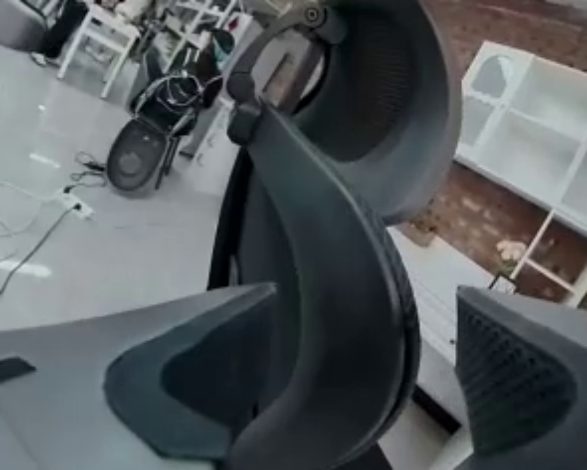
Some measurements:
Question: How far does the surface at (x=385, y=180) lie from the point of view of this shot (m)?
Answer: 0.203 m

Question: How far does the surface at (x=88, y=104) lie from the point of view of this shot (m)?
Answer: 2.521 m

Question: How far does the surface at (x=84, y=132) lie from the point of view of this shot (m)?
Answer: 2.138 m

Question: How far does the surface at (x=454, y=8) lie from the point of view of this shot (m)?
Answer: 1.548 m

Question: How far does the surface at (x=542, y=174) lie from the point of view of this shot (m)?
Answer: 1.160 m

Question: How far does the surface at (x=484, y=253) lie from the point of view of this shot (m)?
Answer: 1.442 m

